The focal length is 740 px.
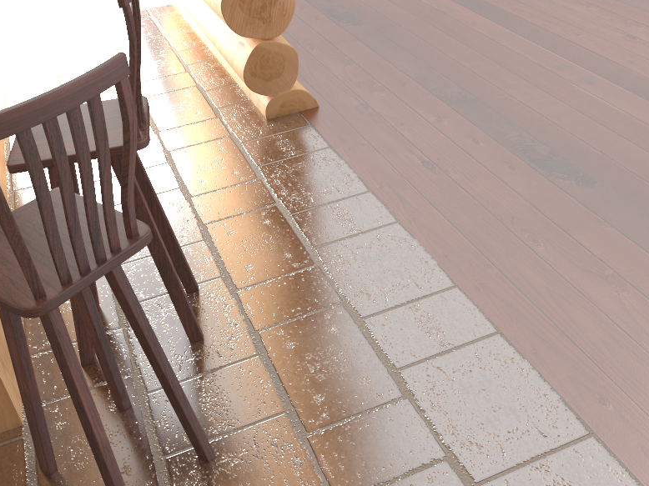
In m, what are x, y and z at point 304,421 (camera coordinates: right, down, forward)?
(-0.06, 0.58, 2.43)

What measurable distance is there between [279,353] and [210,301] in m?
0.44

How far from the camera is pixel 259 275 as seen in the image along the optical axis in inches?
122

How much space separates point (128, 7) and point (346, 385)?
1.39 meters

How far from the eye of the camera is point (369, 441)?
7.67 ft

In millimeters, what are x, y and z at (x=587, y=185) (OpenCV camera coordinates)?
(1222, -267, 3398)

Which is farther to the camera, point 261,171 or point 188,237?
point 261,171

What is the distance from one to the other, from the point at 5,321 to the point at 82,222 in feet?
1.12

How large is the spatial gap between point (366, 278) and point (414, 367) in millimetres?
531

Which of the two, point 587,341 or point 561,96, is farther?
point 561,96

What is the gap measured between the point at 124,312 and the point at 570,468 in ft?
4.46

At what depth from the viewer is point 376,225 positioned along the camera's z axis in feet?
10.8

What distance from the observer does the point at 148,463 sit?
92.8 inches

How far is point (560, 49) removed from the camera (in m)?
4.73

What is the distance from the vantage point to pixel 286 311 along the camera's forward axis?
288 cm

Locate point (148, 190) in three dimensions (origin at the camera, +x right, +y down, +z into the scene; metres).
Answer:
(-0.64, -0.19, 2.70)

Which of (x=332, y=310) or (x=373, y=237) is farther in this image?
(x=373, y=237)

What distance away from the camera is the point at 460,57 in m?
4.78

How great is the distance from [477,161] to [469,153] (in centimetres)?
9

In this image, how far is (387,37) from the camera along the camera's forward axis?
17.0 ft

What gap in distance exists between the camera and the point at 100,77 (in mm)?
1539

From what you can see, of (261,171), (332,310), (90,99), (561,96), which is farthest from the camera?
(561,96)

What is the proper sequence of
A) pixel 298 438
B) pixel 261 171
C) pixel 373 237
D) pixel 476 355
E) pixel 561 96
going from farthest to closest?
pixel 561 96, pixel 261 171, pixel 373 237, pixel 476 355, pixel 298 438
